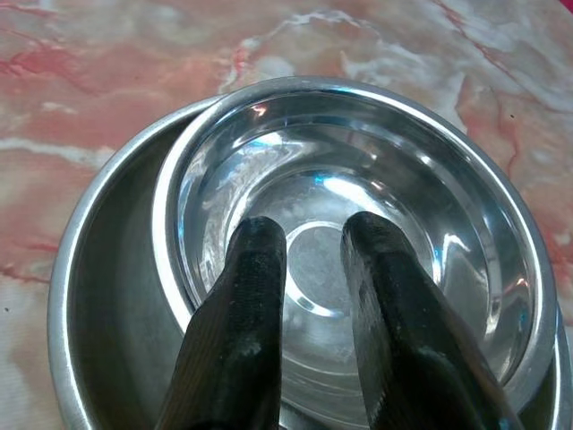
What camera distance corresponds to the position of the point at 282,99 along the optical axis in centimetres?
15.7

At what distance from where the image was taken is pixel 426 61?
0.29m

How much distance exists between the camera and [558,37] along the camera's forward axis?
379 mm

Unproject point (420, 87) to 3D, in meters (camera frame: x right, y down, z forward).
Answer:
(0.098, -0.096, 0.270)

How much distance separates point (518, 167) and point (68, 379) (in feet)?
0.90

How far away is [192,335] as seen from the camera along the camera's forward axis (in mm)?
61

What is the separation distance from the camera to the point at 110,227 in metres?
0.14

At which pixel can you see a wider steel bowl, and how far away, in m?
(99,305), 0.121 m

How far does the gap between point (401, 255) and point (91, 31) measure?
244mm

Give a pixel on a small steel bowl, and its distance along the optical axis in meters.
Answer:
[317, 260], 0.169 meters

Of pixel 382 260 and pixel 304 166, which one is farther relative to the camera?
pixel 304 166

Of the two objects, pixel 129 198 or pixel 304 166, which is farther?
pixel 304 166

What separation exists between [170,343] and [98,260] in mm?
39

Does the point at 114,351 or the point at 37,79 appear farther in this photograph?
the point at 37,79

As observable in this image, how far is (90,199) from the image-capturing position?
0.13m

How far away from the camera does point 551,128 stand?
28.2cm

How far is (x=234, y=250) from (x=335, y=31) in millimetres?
257

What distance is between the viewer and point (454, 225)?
0.561 ft

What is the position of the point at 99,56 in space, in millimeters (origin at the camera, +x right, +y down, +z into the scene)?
(-114, -95, 217)
